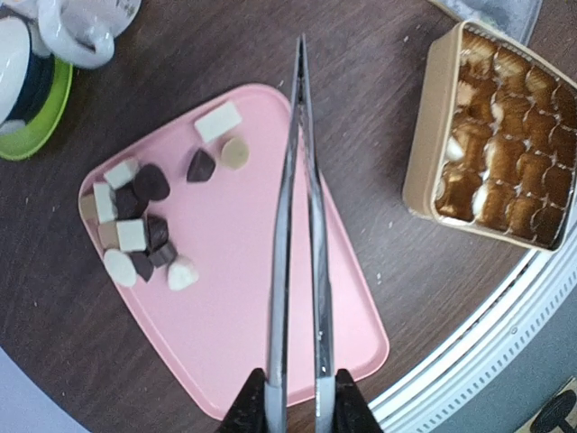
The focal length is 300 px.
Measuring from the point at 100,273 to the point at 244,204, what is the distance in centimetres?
17.2

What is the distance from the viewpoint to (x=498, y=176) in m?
0.23

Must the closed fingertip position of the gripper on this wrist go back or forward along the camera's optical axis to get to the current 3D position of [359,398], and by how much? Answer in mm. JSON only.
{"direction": "back", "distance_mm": 21}

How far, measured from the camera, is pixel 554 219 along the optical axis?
235 millimetres

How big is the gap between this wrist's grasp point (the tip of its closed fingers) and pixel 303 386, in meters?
0.24

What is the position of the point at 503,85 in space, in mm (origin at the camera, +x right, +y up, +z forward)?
(190, 128, 214)

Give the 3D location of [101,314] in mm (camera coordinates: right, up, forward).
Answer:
(-214, -98, 276)

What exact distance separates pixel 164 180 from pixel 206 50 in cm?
12.3

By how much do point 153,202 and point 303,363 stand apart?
0.718 ft

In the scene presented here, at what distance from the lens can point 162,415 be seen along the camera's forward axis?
12.08 inches

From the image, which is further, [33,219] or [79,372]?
[79,372]

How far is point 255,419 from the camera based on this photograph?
0.07 metres

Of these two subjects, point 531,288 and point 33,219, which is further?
point 531,288

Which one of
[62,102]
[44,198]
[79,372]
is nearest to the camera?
[62,102]

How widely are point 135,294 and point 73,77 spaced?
234 millimetres

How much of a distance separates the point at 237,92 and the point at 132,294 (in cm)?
21.6

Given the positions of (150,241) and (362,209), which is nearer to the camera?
(150,241)

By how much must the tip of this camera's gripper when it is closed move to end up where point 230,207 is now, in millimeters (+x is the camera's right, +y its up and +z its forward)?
(-59, 68, 167)

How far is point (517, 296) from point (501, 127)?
8.35 inches

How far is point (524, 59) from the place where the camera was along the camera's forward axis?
7.79 inches

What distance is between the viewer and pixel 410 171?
255 mm

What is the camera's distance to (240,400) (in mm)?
72

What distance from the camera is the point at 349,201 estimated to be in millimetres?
268

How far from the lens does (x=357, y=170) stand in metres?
0.26

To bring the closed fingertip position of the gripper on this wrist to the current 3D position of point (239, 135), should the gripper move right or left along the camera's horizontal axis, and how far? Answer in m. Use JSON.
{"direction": "left", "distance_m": 0.050}

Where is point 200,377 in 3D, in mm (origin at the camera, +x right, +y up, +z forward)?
(-105, -167, 293)

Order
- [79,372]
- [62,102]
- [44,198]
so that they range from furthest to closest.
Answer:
[79,372], [44,198], [62,102]
